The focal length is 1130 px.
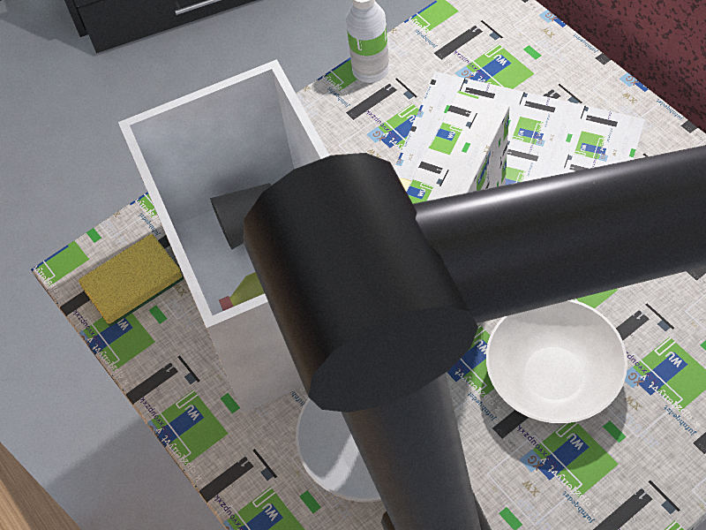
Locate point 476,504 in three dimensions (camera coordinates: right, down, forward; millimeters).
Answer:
(116, 224, 1052)

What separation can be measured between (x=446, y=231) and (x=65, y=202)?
198.2 centimetres

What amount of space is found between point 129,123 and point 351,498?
19.56 inches

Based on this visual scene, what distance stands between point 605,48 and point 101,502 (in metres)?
1.208

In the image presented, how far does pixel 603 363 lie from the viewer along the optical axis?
1.320m

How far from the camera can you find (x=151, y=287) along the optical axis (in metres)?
1.416

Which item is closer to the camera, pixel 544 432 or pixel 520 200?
pixel 520 200

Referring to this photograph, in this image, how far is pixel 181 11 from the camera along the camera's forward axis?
2.570 metres

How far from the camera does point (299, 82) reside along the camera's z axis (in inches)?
100.62

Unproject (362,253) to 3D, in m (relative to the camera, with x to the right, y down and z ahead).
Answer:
(0.004, -0.006, 0.546)

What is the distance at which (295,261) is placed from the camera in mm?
558

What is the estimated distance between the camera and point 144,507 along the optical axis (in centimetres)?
206.8

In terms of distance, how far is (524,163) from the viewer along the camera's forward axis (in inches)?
58.78

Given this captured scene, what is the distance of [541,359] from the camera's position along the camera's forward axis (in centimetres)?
134.2

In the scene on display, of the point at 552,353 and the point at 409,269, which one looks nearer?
the point at 409,269

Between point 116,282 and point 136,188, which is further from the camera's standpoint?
point 136,188

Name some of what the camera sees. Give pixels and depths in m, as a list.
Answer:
- sponge [131, 279]: 1.424 m
- bowl [557, 362]: 1.338 m

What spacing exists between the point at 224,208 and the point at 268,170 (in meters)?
0.101
